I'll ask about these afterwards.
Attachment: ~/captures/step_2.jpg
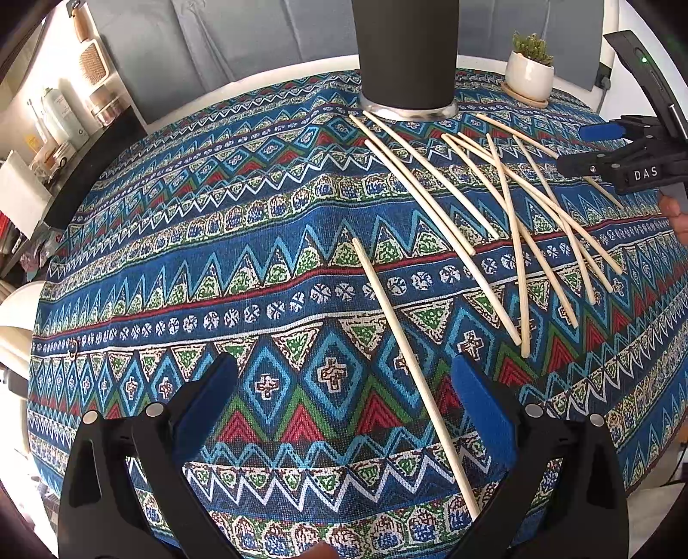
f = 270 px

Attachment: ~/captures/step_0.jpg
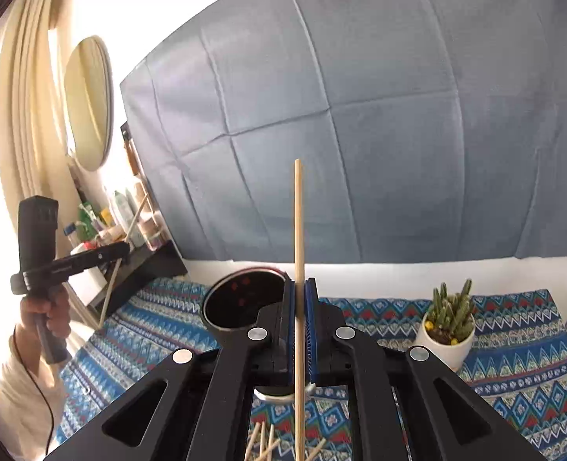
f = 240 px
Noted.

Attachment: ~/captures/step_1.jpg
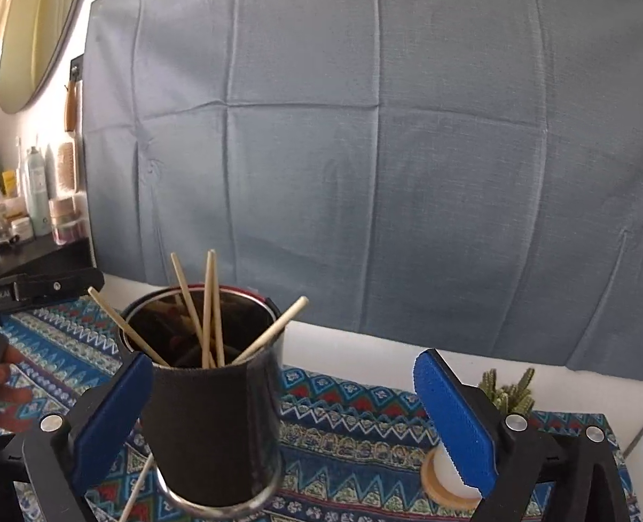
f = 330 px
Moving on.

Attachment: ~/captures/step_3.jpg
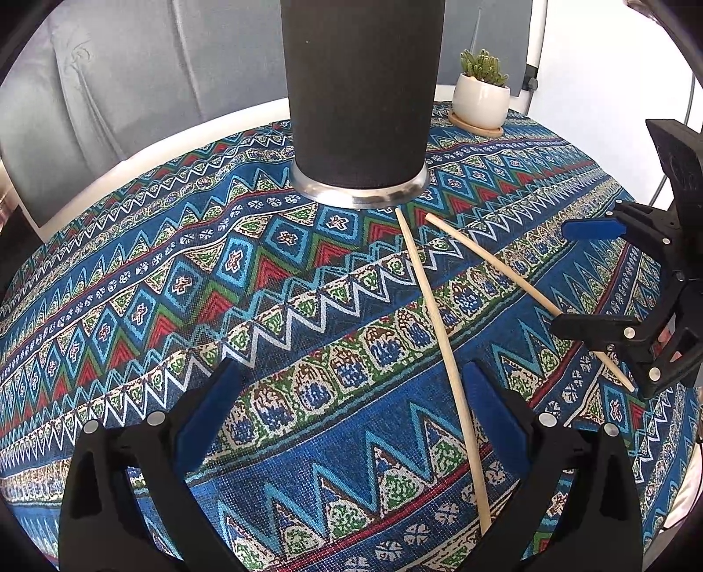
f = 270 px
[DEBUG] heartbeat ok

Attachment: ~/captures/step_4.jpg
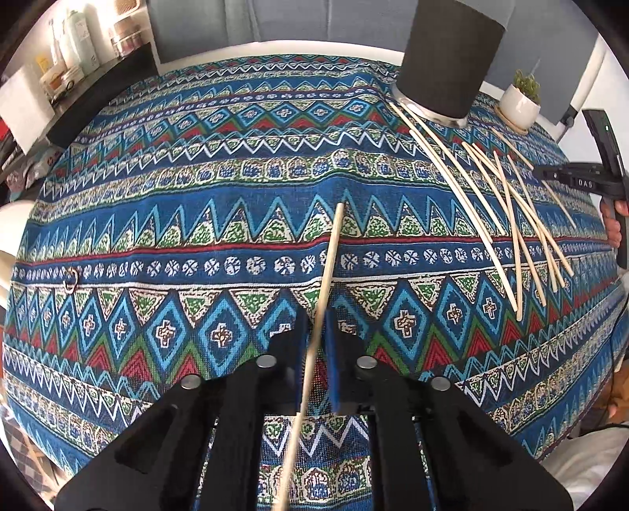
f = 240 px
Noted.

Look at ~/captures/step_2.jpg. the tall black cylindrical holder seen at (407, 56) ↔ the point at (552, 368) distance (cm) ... 26.4
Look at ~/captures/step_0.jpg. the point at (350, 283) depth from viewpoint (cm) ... 48.9
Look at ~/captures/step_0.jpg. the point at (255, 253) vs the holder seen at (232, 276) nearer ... holder seen at (232, 276)
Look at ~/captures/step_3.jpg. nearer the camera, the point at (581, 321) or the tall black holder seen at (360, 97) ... point at (581, 321)
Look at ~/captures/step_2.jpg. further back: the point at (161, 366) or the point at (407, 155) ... point at (407, 155)
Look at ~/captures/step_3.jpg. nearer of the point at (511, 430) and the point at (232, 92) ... point at (511, 430)
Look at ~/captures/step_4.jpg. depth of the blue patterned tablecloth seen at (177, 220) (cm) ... 15.4
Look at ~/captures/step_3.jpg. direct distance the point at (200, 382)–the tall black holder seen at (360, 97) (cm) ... 17.4
